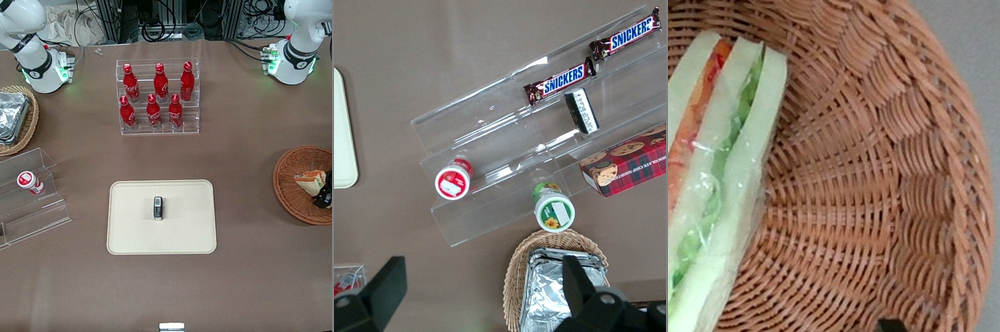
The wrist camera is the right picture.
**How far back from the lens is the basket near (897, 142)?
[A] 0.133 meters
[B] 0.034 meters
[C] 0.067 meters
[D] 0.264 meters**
D

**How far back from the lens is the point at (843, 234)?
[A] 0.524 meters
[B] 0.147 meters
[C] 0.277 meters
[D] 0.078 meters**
C

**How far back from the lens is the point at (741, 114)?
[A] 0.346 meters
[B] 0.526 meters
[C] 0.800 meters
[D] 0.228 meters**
D

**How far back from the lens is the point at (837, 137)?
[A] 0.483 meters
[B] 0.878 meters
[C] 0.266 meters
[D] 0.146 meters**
C

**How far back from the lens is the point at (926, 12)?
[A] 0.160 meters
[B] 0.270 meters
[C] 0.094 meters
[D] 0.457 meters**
B

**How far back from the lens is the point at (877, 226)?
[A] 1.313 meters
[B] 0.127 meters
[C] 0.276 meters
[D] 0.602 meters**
C

